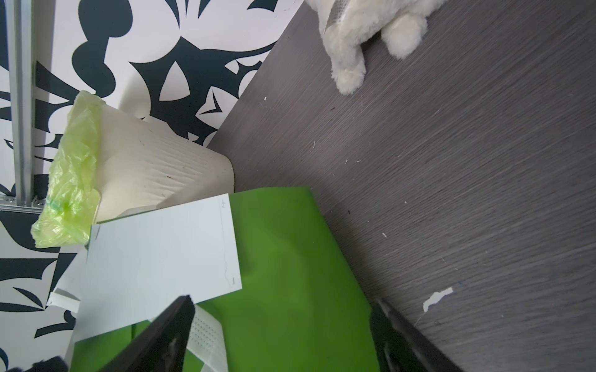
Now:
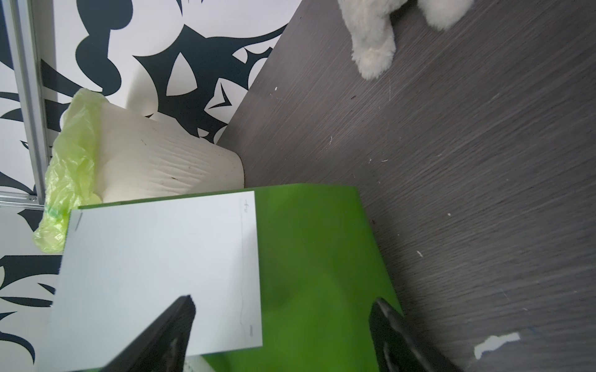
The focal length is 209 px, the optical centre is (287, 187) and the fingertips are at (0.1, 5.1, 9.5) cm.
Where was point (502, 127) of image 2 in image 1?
[441, 135]
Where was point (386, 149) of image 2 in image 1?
[359, 152]
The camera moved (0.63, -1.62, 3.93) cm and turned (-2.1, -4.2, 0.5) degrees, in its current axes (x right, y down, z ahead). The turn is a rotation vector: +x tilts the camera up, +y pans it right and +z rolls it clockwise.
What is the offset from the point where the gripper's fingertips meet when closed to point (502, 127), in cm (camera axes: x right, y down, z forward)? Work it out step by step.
Match in image 1: (441, 135)
Lens distortion: small
Corrected for the turn = (441, 135) rotated by (2.1, 4.2, -0.5) degrees = (467, 122)
Shift in x = 467 - 502 = -35 px
Pixels from centre = 467 - 287 = 180 px
Depth = (focal length * move right - pixels from centre * move ahead) / shift = (209 * 0.63 - 180 * 3.93) / (-35) = (131.67 - 707.4) / (-35) = -575.73 / (-35) = 16.4 cm
Right of the camera ≈ 17.0 cm
Down from the camera ≈ -4.4 cm
From the fingertips = (right, down, depth) - fingertips = (17.0, -4.4, 16.4) - (0.1, 5.1, 9.5) = (16.9, -9.5, 6.9) cm
Is that point where the fingertips would close? no
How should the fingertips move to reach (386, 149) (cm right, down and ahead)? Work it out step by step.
Match in image 1: (359, 152)
Lens distortion: small
Corrected for the turn = (359, 152) rotated by (2.1, 4.2, -0.5) degrees = (377, 142)
Shift in x = 377 - 386 = -9 px, too small to triangulate
Estimated depth ≈ 23.4 cm
Right of the camera ≈ 11.2 cm
Down from the camera ≈ -4.0 cm
From the fingertips = (right, down, depth) - fingertips = (11.2, -4.0, 23.4) - (0.1, 5.1, 9.5) = (11.1, -9.1, 13.9) cm
Is that point where the fingertips would close? no
